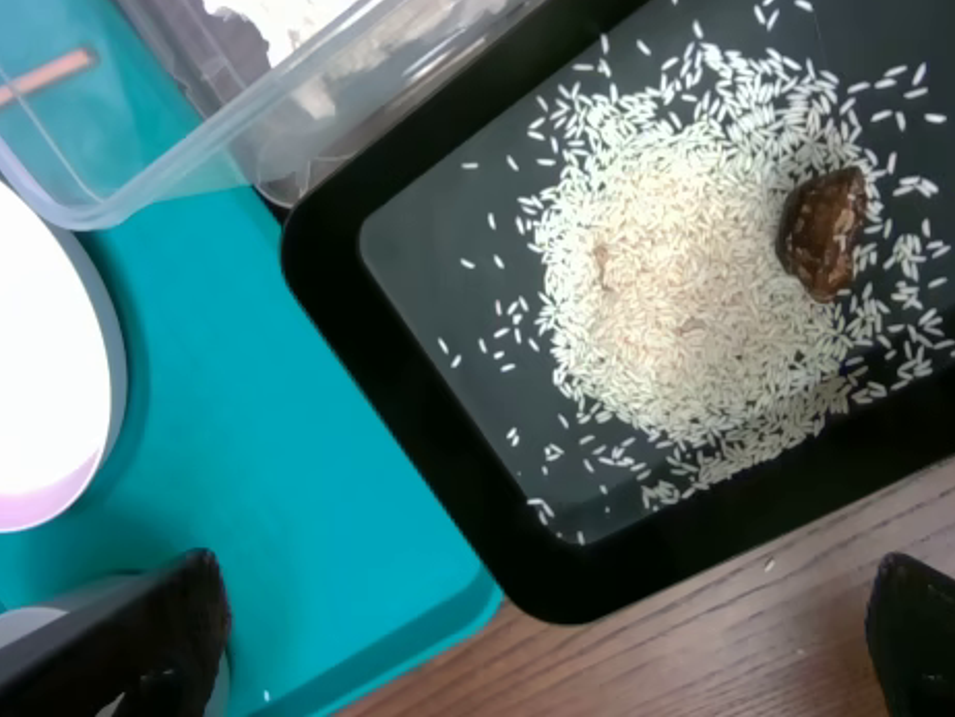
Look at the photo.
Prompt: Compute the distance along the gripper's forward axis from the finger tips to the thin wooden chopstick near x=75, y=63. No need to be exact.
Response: 16 centimetres.

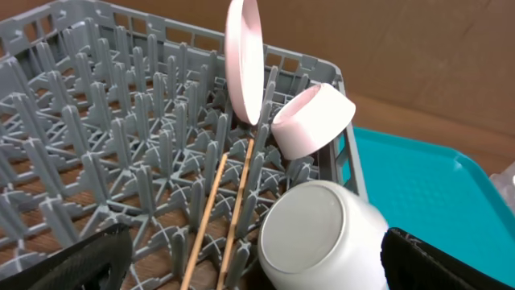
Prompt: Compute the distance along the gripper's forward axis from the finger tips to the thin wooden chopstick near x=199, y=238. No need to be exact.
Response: 13 centimetres.

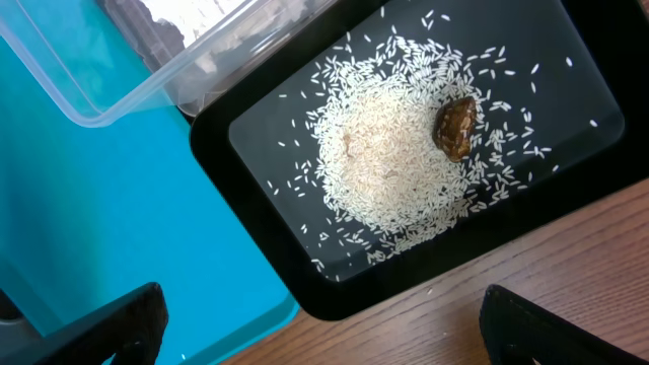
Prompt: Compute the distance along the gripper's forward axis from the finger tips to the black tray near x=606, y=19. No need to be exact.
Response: 14 centimetres.

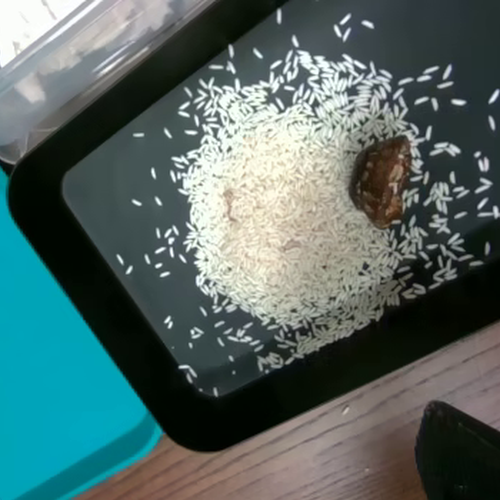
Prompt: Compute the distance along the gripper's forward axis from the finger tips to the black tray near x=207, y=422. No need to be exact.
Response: 14 centimetres.

